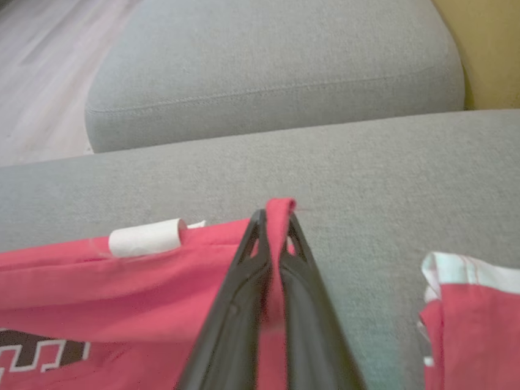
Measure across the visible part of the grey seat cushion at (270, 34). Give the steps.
Real size: about 49.9 cm
Endpoints: (109, 54), (439, 15)
Size in pixels = sqrt((439 - 109)^2 + (54 - 15)^2) = 332 px
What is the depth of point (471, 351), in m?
0.111
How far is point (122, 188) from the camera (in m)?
0.270
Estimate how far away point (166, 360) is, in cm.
15.0
